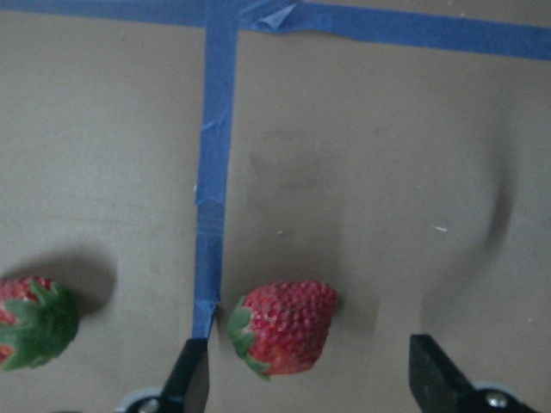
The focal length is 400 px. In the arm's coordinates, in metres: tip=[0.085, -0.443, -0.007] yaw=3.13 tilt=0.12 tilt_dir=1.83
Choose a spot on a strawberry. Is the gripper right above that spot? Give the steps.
Strawberry: at (280, 323)
Spot straight below the gripper: (306, 350)
Gap right in the image ≈ -0.010 m
Gap up in the image ≈ 0.028 m
Image right, in the arm's axes = (cos(yaw), sin(yaw)) = (cos(3.13), sin(3.13)) = (-1.000, 0.012)
Image up, in the arm's axes = (-sin(yaw), cos(yaw)) = (-0.012, -1.000)
Move = gap right × image right + gap up × image up = -0.010 × (-1.000, 0.012) + 0.028 × (-0.012, -1.000) = (0.010, -0.028) m
New position = tip + move = (0.085, -0.443) + (0.010, -0.028) = (0.095, -0.471) m
Length of the move = √(0.010² + (-0.028)²) = 0.030 m
Lined up (within 0.02 m)? 0.030 ≥ 0.02, so no
